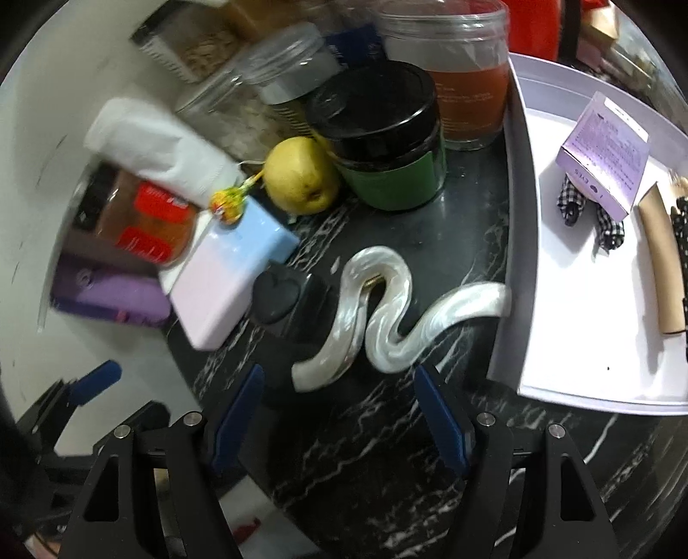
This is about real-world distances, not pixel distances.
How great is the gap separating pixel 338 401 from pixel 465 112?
0.670ft

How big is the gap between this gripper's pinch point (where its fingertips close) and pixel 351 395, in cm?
4.4

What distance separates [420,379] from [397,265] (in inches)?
2.14

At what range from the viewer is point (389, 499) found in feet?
0.446

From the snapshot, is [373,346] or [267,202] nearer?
[373,346]

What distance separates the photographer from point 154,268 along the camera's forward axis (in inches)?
9.81

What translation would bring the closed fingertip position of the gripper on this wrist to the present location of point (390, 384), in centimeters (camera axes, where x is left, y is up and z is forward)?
(-3.0, -2.0, 2.4)

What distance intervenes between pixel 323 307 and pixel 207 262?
3.90 inches

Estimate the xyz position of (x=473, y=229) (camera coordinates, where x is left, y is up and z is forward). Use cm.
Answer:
(-8.5, 4.0, 15.0)

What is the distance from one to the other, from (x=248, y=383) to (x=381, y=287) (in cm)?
8.4

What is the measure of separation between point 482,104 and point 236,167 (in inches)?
7.61

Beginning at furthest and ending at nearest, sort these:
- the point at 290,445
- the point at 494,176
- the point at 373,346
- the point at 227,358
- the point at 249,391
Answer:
the point at 227,358, the point at 290,445, the point at 494,176, the point at 373,346, the point at 249,391

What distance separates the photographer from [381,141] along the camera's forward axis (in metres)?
0.106

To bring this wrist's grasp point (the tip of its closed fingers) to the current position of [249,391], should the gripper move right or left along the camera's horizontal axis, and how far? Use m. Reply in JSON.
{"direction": "left", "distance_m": 0.037}

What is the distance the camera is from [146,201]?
0.156 metres

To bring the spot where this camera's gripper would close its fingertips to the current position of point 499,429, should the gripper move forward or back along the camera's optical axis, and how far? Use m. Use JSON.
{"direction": "back", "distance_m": 0.066}

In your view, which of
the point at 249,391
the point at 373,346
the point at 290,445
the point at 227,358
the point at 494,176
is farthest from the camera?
the point at 227,358

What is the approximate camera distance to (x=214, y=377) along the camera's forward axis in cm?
20.8

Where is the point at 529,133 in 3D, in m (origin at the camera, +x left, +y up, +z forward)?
(-0.096, 0.080, 0.089)

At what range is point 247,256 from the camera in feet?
0.572

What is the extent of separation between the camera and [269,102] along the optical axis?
136mm

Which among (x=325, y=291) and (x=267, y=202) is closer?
(x=325, y=291)

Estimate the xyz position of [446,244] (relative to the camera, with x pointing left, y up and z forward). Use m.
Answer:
(-0.068, 0.031, 0.156)

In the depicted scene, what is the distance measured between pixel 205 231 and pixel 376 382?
17.8cm

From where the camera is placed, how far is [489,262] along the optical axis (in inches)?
5.63

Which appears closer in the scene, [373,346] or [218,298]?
[373,346]

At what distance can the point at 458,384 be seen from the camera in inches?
5.43
